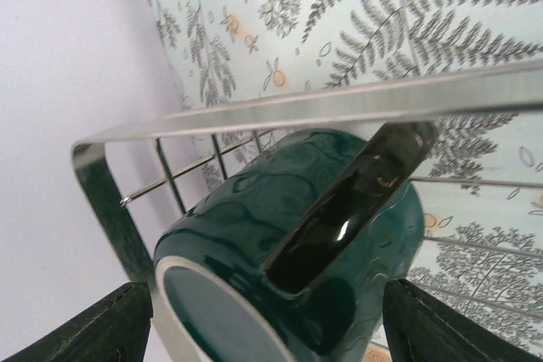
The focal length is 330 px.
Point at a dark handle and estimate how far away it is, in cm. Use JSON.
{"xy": [392, 154], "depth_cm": 9.5}
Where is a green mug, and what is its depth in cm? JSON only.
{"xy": [278, 259], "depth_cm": 8.8}
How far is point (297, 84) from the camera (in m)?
0.18
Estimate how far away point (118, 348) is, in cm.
7.7
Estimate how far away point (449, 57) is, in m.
0.13
